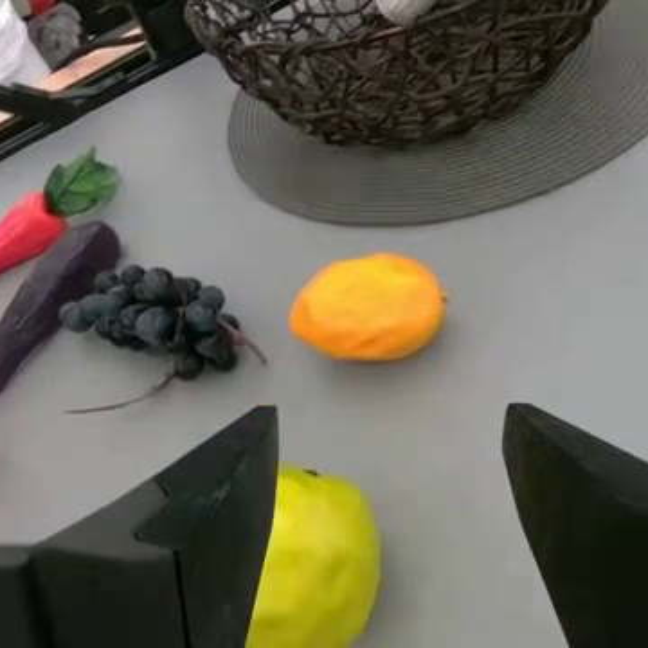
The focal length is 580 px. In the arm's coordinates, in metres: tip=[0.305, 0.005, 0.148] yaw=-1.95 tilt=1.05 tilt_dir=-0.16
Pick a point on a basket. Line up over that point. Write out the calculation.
Basket: at (373, 81)
Going straight down, the gripper lands at: (498, 605)
Error right in the picture ≈ -0.017 m
Error up in the picture ≈ 0.251 m
Picture right, in the arm's axes = (cos(yaw), sin(yaw)) = (cos(-1.95), sin(-1.95)) = (-0.370, -0.929)
Picture up, in the arm's axes = (-sin(yaw), cos(yaw)) = (0.929, -0.370)
Move = error right × picture right + error up × picture up = -0.017 × (-0.370, -0.929) + 0.251 × (0.929, -0.370) = (0.239, -0.077) m
New position = tip + move = (0.305, 0.005) + (0.239, -0.077) = (0.544, -0.072) m
Distance to move = √(0.239² + (-0.077)²) = 0.251 m
Lined up already (within 0.02 m)? 0.251 ≥ 0.02, so no
